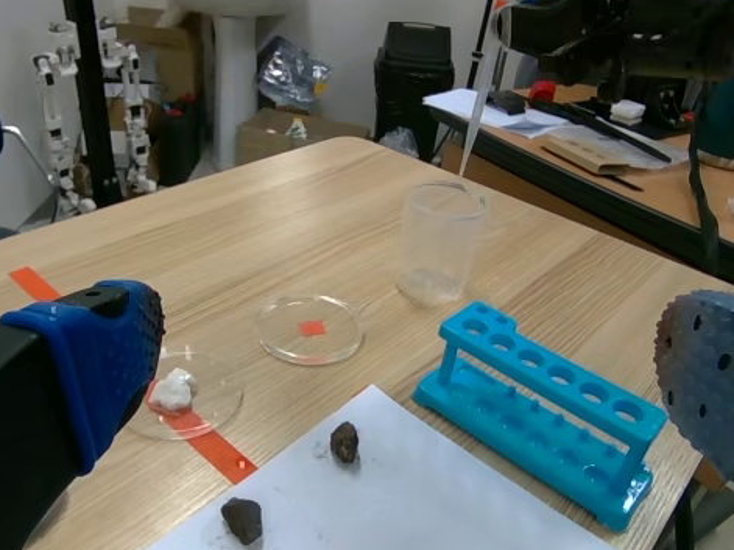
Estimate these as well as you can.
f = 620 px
Pixel (647,2) appears at a camera distance of 370 mm.
Pixel (173,399) appears at a camera distance of 423 mm.
Pixel (370,16) appears at a camera distance of 2510 mm.
